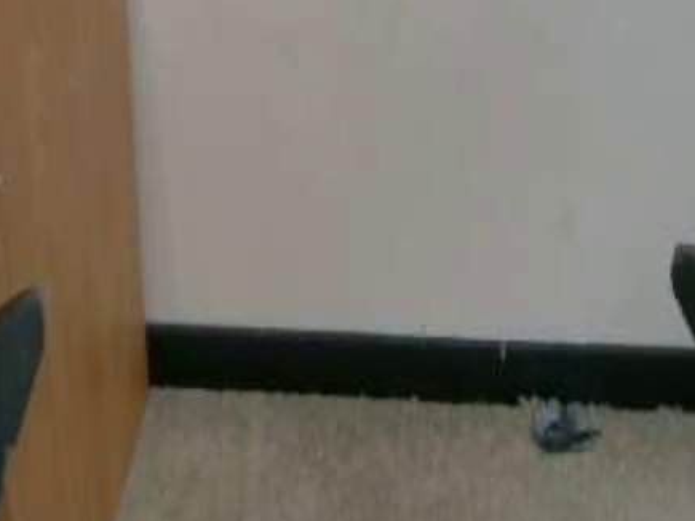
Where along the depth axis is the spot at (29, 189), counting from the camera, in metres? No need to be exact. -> About 0.45 m from the camera.
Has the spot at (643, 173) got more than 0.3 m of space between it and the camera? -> Yes
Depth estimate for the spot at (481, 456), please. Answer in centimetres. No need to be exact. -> It's roughly 76 cm from the lens.
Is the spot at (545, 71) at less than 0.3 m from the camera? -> No
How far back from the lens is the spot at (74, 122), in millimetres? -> Close to 528 mm.
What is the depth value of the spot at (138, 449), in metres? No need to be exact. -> Depth: 0.72 m.
